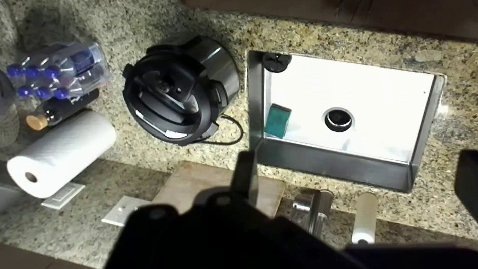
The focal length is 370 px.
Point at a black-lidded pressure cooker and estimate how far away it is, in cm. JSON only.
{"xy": [182, 81], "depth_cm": 82.0}
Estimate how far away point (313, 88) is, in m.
1.199
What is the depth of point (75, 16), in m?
1.086
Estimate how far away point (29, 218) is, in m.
1.129
